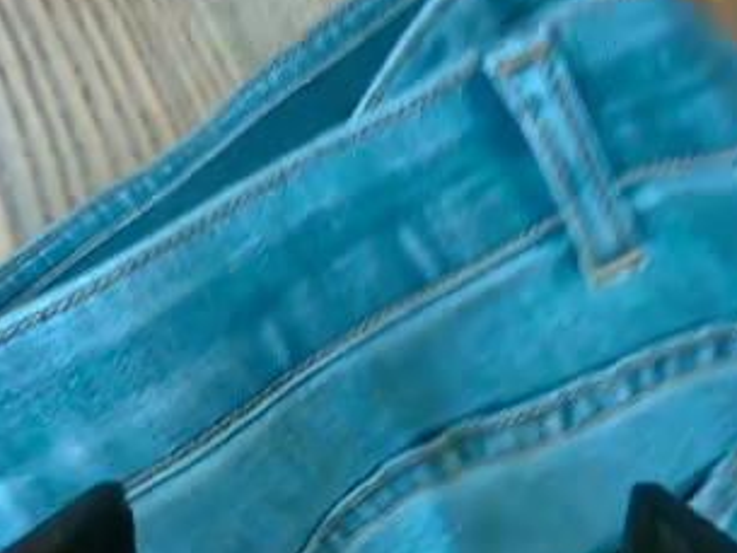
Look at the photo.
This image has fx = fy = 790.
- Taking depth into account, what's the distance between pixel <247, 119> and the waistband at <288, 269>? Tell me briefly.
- Just about 37 mm.
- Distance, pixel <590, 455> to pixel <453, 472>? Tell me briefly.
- It comes to 36 mm.
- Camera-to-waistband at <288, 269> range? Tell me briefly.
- The camera is 189 mm from the waistband at <288, 269>.
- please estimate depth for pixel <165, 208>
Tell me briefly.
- 184 mm from the camera.
